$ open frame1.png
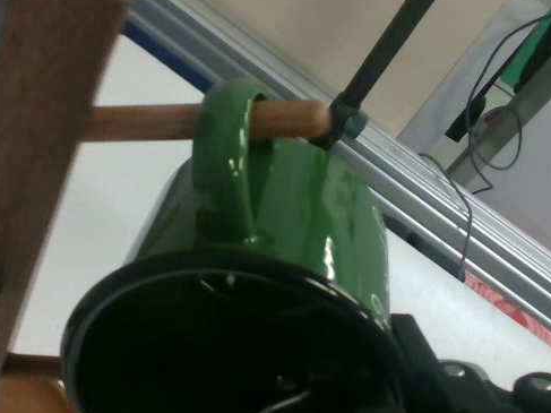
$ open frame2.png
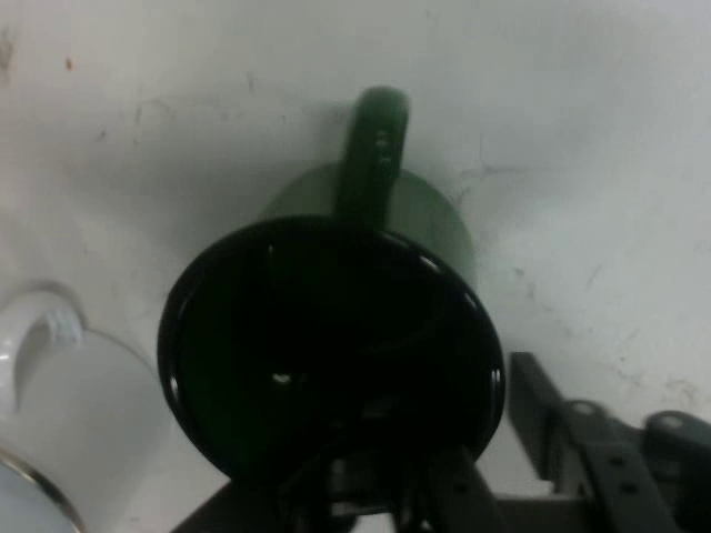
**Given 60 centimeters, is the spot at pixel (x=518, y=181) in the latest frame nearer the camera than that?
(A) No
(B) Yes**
(B)

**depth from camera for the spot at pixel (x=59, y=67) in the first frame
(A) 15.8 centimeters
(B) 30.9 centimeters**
(A)

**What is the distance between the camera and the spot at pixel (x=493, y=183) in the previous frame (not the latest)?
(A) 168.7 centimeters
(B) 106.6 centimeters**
(B)

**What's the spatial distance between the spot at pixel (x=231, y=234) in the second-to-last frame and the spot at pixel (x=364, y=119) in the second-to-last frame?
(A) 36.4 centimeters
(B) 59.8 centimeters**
(B)

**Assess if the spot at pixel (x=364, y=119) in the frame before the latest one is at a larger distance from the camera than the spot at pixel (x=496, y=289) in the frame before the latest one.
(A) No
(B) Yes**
(A)

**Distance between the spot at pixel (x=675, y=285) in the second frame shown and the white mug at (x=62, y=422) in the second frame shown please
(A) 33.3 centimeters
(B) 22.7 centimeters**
(B)

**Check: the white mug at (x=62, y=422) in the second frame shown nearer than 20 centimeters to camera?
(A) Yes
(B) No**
(B)

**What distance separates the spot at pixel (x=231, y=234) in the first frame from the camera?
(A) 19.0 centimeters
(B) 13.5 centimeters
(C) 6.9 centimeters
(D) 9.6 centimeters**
(B)

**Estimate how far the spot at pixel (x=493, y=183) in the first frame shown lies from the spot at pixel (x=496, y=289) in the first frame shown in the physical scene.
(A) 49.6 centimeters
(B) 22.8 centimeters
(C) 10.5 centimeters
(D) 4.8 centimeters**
(B)

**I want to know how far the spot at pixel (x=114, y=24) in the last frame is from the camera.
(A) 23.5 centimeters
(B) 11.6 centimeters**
(A)

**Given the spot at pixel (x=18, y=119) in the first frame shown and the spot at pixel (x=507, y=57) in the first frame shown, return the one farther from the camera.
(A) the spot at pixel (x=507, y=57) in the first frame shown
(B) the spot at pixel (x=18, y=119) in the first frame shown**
(A)

